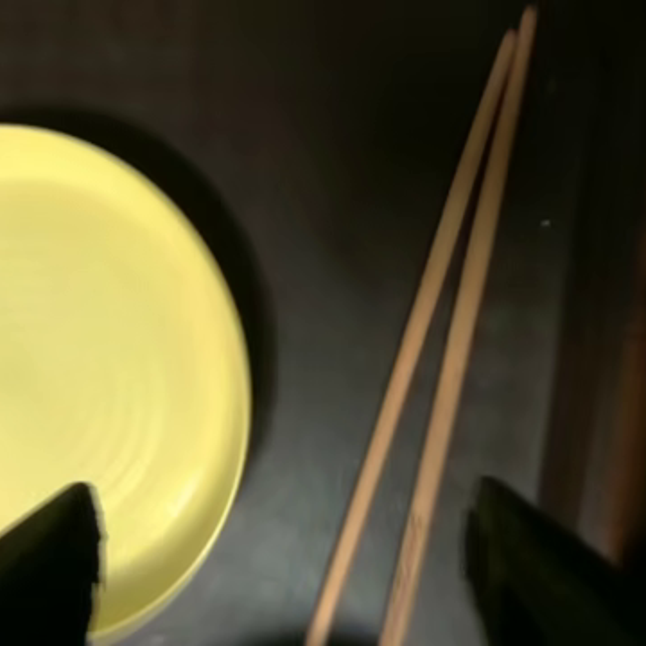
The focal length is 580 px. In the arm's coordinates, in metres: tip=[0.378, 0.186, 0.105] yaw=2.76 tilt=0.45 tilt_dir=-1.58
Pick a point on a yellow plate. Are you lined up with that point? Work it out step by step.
Yellow plate: at (4, 356)
Spot straight below the gripper: (329, 419)
Offset right in the picture ≈ -0.123 m
Offset up in the picture ≈ 0.020 m
Picture right, in the arm's axes = (cos(yaw), sin(yaw)) = (cos(2.76), sin(2.76)) = (-0.928, 0.372)
Picture up, in the arm's axes = (-sin(yaw), cos(yaw)) = (-0.372, -0.928)
Move = offset right · picture right + offset up · picture up = -0.123 · (-0.928, 0.372) + 0.020 · (-0.372, -0.928) = (0.107, -0.064) m
Target = tip + move = (0.378, 0.186) + (0.107, -0.064) = (0.485, 0.122) m
Distance to move = √(0.107² + (-0.064)²) = 0.125 m
Lined up (within 0.02 m)? 0.125 ≥ 0.02, so no
